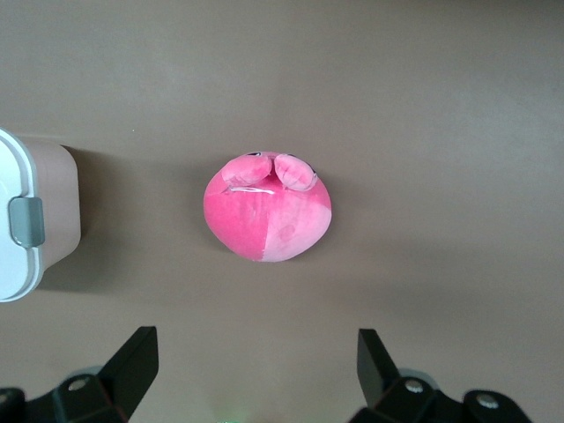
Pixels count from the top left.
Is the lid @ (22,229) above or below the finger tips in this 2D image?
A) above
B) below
A
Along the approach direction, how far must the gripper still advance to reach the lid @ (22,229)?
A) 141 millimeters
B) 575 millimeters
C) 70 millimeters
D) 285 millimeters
D
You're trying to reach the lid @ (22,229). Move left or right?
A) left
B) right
A
